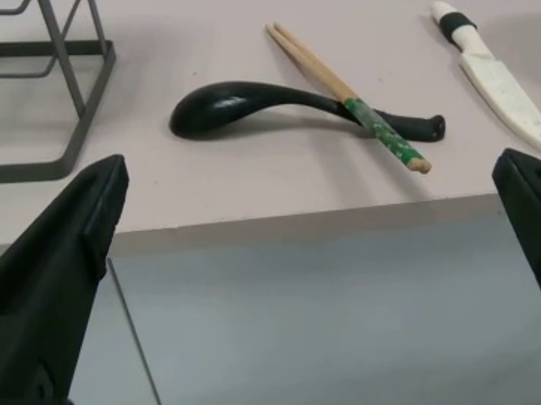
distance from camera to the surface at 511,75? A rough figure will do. Approximately 35 cm
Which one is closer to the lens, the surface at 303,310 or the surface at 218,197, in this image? The surface at 218,197
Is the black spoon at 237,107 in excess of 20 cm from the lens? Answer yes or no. Yes
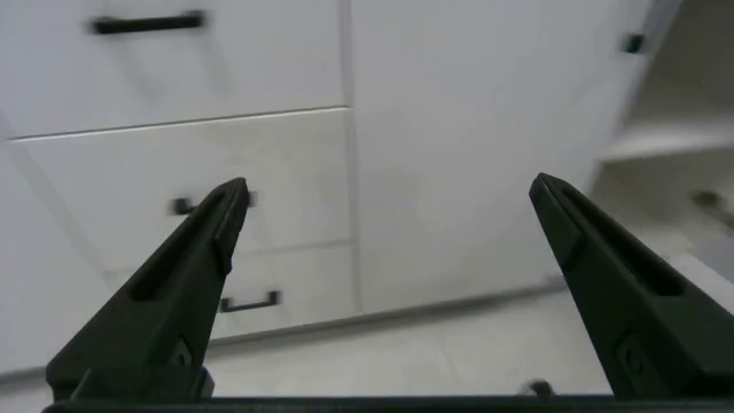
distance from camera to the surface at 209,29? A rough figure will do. Approximately 38 cm
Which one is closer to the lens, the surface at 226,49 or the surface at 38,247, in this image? The surface at 226,49
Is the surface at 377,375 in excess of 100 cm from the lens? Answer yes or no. No
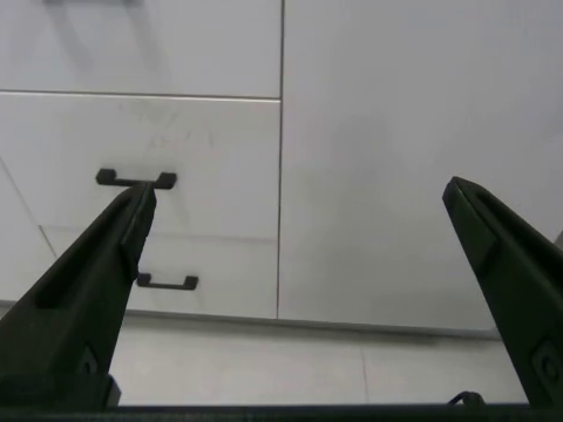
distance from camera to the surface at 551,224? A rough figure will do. Approximately 53 cm
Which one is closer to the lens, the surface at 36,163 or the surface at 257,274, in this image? The surface at 36,163
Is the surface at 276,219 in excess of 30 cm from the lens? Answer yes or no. Yes
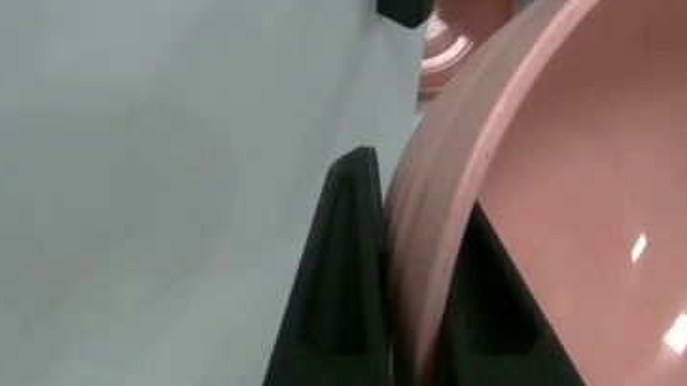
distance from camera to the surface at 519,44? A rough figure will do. Approximately 9 cm
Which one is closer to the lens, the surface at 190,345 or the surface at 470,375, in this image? The surface at 470,375
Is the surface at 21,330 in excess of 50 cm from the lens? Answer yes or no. No
